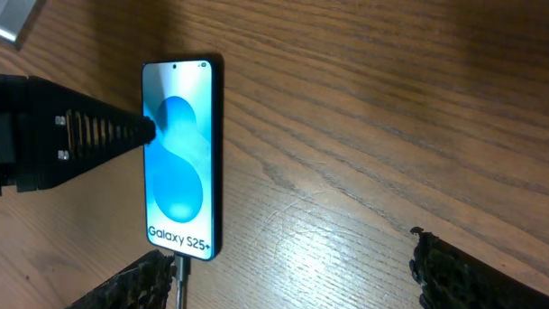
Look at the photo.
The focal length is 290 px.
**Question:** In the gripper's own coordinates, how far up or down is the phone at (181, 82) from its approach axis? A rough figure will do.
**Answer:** 0.03 metres up

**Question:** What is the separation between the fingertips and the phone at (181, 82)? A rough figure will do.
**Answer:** about 0.18 metres

